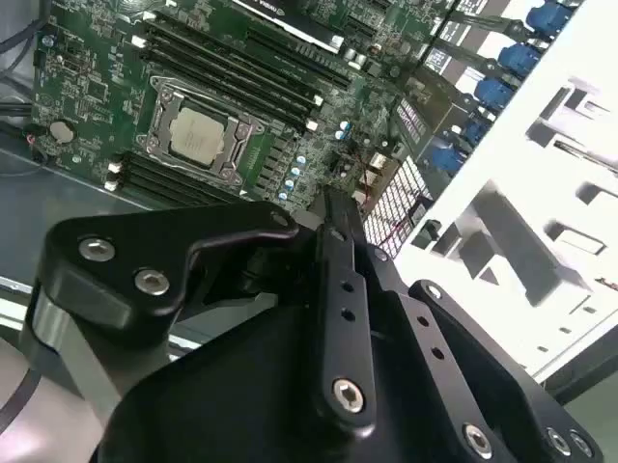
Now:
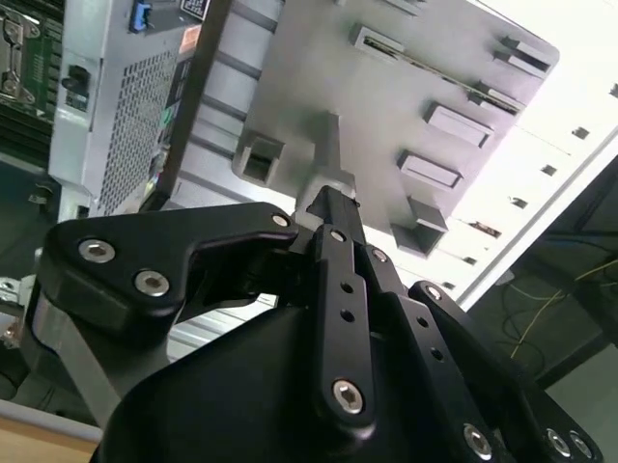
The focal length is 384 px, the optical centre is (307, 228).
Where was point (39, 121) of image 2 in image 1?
[240, 199]
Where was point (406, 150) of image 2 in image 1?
[559, 224]
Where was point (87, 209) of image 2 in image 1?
hidden
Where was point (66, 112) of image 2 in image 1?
[409, 250]
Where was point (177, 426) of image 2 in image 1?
on the gripper
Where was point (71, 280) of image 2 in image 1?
on the gripper
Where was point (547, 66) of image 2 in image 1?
out of view
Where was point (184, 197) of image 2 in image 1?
hidden
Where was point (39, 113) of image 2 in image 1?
[242, 193]
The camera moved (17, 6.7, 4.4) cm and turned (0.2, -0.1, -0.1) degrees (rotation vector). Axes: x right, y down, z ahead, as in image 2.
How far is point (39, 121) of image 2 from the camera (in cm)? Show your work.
Same point in image 1: (240, 199)
Lens distortion: small
Without the rotation = (240, 199) rotated by (-0.2, 0.1, 0.1) degrees = (241, 200)
Parallax in x = 241 - 39 = 202 px
Pixels from centre = 241 - 307 = -66 px
Depth = (focal length * move right - pixels from centre * move ahead) / parallax = (384 * 17 - (-66) * 4.4) / 202 = (6528 - (-290.4)) / 202 = 6818.4 / 202 = 33.8 cm
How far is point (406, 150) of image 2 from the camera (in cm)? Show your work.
Same point in image 1: (559, 224)
Lens distortion: small
Without the rotation = (559, 224) rotated by (-0.2, 0.1, 0.1) degrees = (560, 226)
Parallax in x = 560 - 406 = 154 px
Pixels from centre = 560 - 307 = 253 px
Depth = (focal length * move right - pixels from centre * move ahead) / parallax = (384 * 17 - 253 * 4.4) / 154 = (6528 - 1113.2) / 154 = 5414.8 / 154 = 35.2 cm
